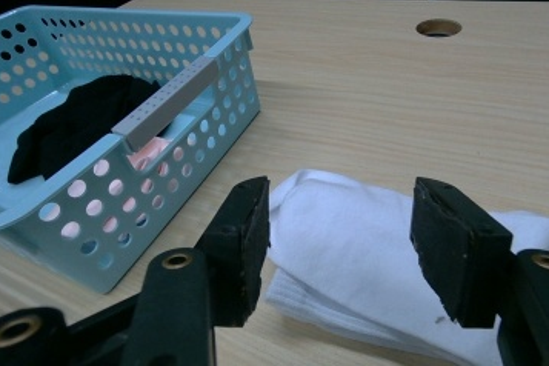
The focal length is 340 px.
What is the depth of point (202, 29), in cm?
27.3
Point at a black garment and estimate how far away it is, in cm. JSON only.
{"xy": [71, 126], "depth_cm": 28.6}
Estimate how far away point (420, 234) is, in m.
0.094
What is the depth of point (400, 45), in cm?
36.2
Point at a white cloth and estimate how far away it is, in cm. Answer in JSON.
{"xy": [349, 285], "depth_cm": 16.2}
